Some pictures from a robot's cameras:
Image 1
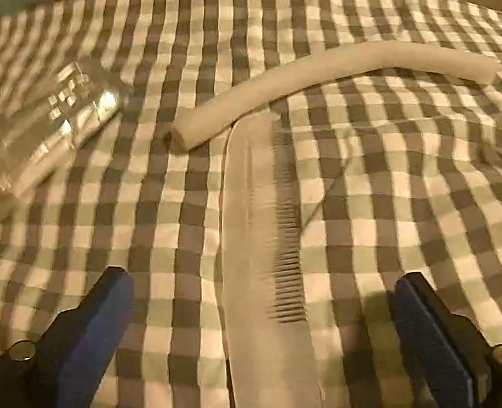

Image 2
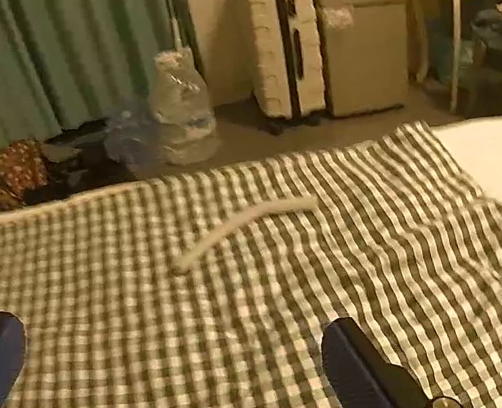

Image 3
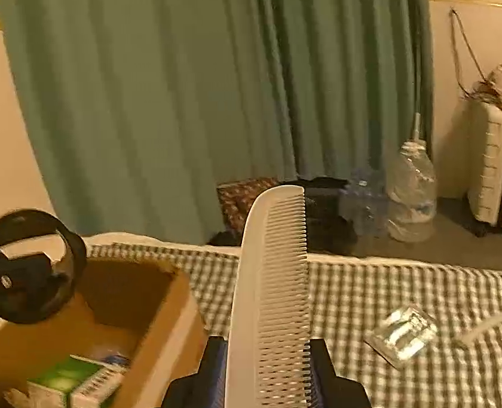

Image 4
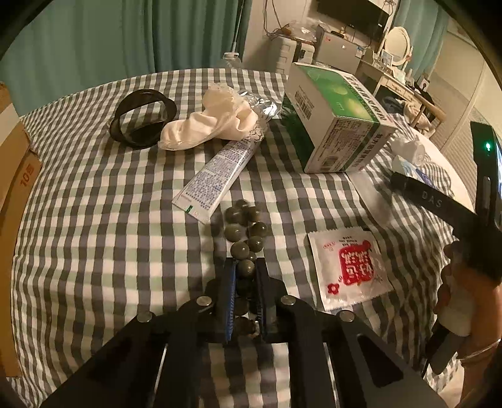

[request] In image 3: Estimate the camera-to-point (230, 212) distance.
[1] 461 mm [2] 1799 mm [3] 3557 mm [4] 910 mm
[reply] [2]
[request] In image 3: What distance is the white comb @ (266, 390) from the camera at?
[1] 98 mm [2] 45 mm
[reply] [1]
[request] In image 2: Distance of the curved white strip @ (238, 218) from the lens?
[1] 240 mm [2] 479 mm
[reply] [2]
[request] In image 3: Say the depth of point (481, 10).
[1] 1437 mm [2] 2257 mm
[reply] [1]
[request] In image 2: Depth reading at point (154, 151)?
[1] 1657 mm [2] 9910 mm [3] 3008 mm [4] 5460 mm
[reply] [1]
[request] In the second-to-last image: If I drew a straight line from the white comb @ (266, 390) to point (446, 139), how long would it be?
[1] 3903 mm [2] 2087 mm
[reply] [2]
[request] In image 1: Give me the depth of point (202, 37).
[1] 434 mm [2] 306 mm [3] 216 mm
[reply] [3]
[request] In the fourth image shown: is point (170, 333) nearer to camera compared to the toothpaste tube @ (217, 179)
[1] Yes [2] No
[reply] [1]
